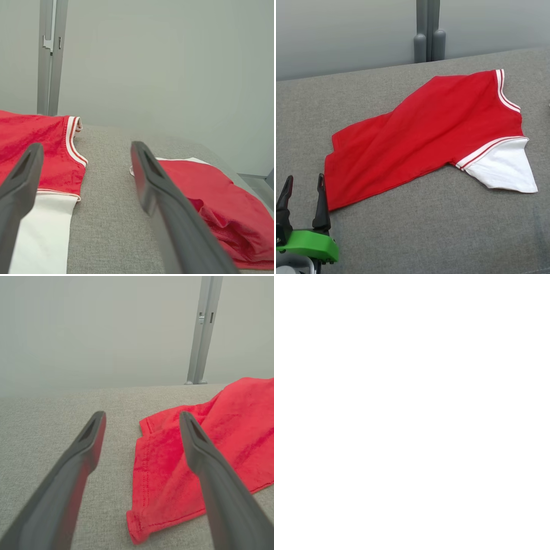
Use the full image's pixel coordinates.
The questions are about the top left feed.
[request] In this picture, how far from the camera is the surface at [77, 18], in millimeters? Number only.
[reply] 626
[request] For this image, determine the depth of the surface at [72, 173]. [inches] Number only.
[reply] 11.9
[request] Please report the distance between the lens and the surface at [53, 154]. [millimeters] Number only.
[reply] 331
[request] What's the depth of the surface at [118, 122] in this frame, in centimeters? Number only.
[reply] 83.0
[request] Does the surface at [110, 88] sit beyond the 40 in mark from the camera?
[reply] no
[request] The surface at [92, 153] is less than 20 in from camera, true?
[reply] yes
